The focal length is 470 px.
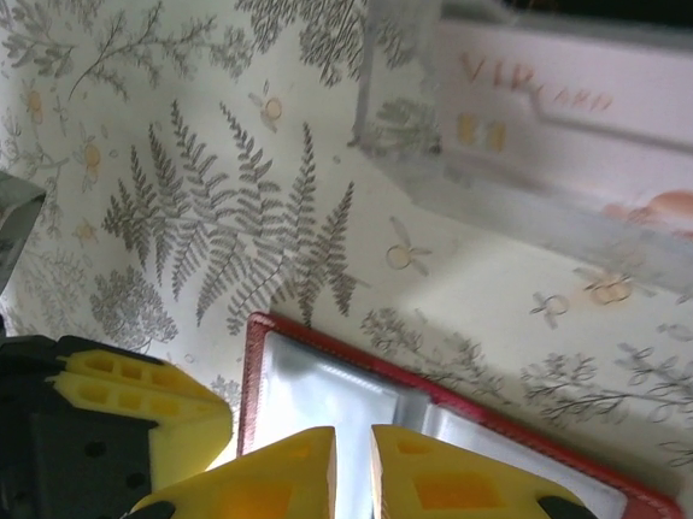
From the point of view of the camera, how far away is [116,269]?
0.25 metres

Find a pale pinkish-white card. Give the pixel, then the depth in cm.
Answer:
(586, 101), 9.1 cm

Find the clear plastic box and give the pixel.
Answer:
[501,198]

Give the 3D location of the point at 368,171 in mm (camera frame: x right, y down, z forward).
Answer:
(7, -30, 162)

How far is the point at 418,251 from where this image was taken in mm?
157

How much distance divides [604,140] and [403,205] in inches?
2.79

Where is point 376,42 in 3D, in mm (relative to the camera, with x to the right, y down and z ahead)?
(10, -69, 151)

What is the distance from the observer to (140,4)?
0.674 ft

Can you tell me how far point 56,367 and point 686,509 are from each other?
0.20 m

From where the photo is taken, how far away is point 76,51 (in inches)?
9.29

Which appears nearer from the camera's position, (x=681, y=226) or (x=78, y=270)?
(x=681, y=226)

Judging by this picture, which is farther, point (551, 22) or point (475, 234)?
point (475, 234)

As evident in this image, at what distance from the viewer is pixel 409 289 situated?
0.531 ft

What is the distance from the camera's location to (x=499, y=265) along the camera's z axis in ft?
0.47

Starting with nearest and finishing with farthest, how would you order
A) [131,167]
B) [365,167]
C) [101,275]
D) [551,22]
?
1. [551,22]
2. [365,167]
3. [131,167]
4. [101,275]

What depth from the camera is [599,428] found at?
0.449 ft

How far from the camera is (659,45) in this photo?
0.08 meters

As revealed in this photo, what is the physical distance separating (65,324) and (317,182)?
0.22 meters

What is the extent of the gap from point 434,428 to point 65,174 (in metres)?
0.24
